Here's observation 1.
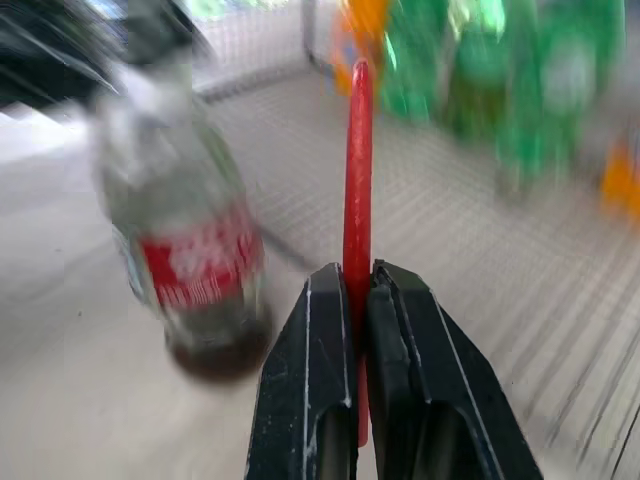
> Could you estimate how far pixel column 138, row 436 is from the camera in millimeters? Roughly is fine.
190 mm
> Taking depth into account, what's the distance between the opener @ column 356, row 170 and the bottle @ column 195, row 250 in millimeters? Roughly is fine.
85 mm
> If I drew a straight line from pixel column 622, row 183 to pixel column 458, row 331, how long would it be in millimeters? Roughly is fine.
301 mm
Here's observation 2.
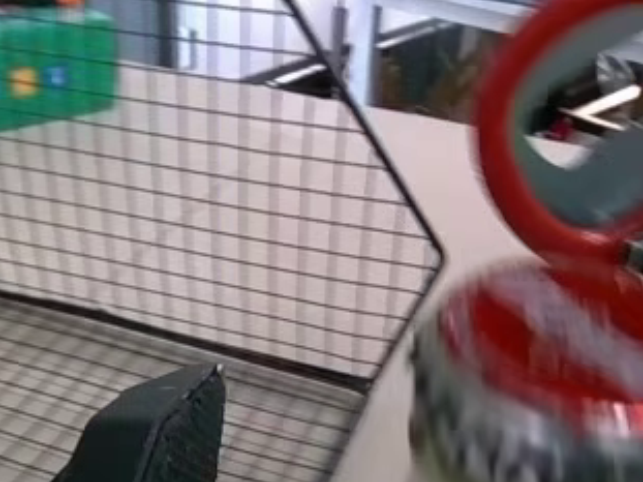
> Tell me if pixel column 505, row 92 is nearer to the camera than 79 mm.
no
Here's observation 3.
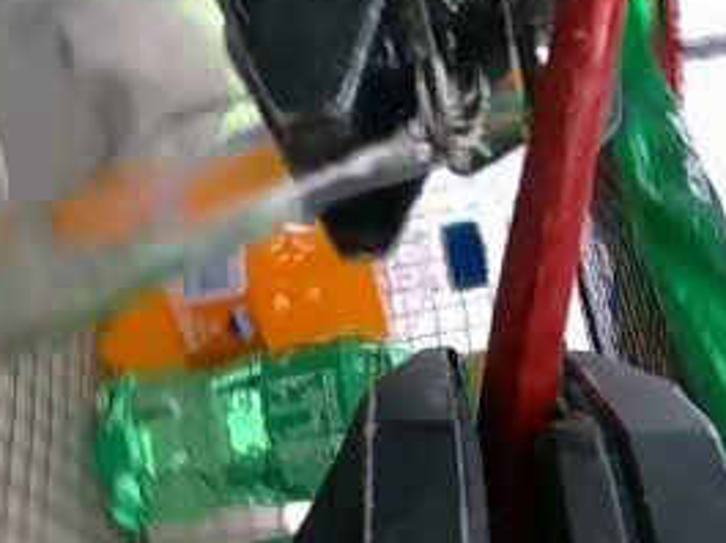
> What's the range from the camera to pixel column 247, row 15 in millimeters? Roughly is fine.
82 mm
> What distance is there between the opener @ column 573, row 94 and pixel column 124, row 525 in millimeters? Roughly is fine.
360 mm
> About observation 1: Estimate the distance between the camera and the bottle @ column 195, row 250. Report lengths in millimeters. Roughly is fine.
147 mm
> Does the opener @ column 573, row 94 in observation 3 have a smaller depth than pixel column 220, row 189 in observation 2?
yes
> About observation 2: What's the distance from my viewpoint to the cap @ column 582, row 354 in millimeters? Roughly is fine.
72 mm
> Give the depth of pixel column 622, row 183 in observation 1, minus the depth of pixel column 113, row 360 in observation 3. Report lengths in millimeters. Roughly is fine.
-147 mm
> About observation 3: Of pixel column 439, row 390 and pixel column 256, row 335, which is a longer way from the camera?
pixel column 256, row 335
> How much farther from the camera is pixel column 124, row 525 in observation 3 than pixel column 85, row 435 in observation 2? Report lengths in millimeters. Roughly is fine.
329 mm
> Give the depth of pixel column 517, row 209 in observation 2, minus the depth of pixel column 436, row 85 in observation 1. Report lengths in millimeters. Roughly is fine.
-240 mm
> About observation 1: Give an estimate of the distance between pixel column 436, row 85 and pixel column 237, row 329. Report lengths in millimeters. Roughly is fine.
299 mm
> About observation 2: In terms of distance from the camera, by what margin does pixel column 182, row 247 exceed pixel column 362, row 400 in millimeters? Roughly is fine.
110 mm
